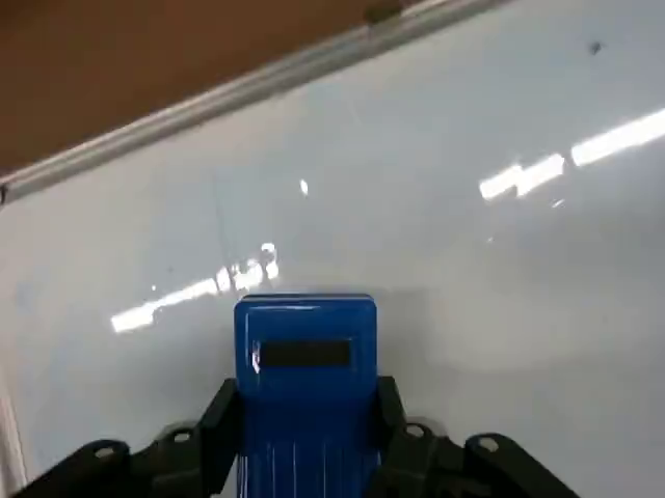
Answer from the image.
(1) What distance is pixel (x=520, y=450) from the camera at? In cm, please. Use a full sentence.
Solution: The camera sees pixel (x=520, y=450) at a depth of 9.7 cm.
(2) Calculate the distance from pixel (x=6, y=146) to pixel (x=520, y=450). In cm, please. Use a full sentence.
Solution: The distance separating pixel (x=6, y=146) and pixel (x=520, y=450) is roughly 31.9 cm.
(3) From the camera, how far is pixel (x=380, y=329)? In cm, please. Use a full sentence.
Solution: Measured from the camera, pixel (x=380, y=329) is 19.5 cm away.
